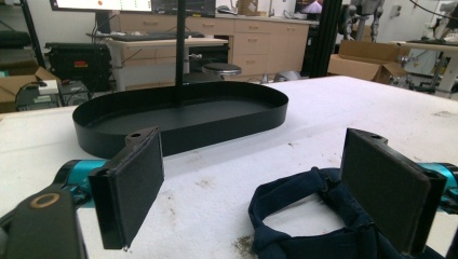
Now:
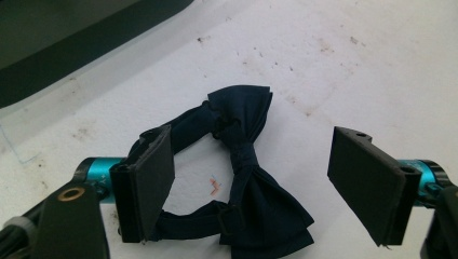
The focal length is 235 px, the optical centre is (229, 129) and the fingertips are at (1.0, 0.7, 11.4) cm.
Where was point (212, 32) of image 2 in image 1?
[298, 142]
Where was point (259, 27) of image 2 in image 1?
[335, 143]
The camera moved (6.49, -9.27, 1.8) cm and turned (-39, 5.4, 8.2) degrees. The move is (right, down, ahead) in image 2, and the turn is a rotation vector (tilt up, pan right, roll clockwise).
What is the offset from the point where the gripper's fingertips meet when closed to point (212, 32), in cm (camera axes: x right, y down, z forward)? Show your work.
In image 1: (298, 142)
Lens distortion: small
Without the rotation = (298, 142) rotated by (39, -5.4, -8.2) degrees = (275, -50)
Parallax in y = -50 - 32 = -82 px
Pixels from centre = -50 - 129 = -179 px
Depth = (focal length * move down - pixels from centre * move ahead) / parallax = (235 * (-9.27) - (-179) * 1.8) / (-82) = (-2178.45 - (-322.2)) / (-82) = -1856.25 / (-82) = 22.6 cm
Right of the camera = (x - centre x) * depth / focal length = (212 - 229) * 22.6 / 235 = -1.6 cm
Down from the camera = (y - centre y) * depth / focal length = (32 - 129) * 22.6 / 235 = -9.3 cm
Offset = (right, down, depth) - fingertips = (-1.6, -9.3, 22.6) - (1.0, 0.7, 11.4) = (-2.6, -10.0, 11.2) cm
Between the fingers? no
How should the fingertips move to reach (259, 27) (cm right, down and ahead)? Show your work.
In image 1: (335, 143)
Lens distortion: small
Without the rotation = (335, 143) rotated by (39, -5.4, -8.2) degrees = (319, -54)
Parallax in y = -54 - 27 = -81 px
Pixels from centre = -54 - 129 = -183 px
Depth = (focal length * move down - pixels from centre * move ahead) / parallax = (235 * (-9.27) - (-183) * 1.8) / (-81) = (-2178.45 - (-329.4)) / (-81) = -1849.05 / (-81) = 22.8 cm
Right of the camera = (x - centre x) * depth / focal length = (259 - 229) * 22.8 / 235 = 2.9 cm
Down from the camera = (y - centre y) * depth / focal length = (27 - 129) * 22.8 / 235 = -9.9 cm
Offset = (right, down, depth) - fingertips = (2.9, -9.9, 22.8) - (1.0, 0.7, 11.4) = (1.9, -10.6, 11.4) cm
Between the fingers? no
